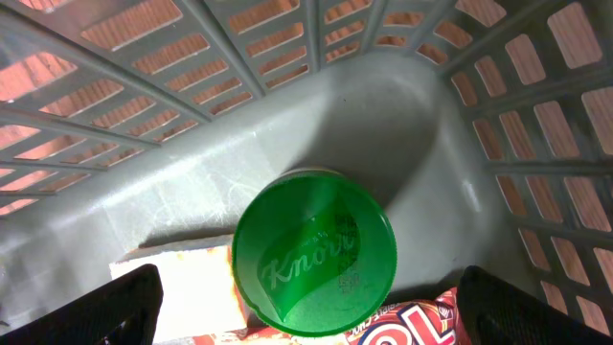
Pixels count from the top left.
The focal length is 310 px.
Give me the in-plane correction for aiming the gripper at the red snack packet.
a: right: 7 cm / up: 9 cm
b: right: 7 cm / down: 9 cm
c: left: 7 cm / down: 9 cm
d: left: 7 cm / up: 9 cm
b
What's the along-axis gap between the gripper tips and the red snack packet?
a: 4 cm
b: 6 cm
b
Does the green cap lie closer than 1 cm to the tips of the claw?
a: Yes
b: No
b
